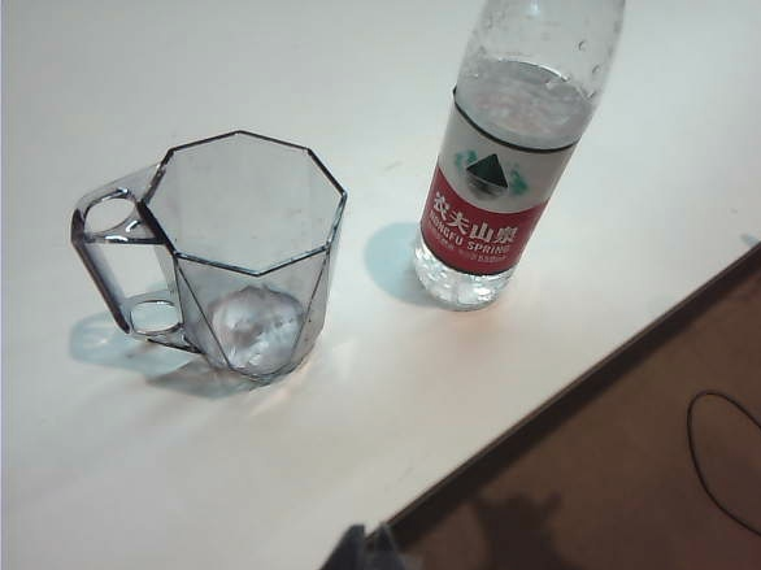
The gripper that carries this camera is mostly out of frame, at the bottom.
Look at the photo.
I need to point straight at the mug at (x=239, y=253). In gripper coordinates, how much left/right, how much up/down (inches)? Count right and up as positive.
-3.5, -1.6
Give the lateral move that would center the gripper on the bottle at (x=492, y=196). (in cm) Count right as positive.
3.8
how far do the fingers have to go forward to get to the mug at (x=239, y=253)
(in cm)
21.2
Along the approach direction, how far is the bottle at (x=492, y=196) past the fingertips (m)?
0.200
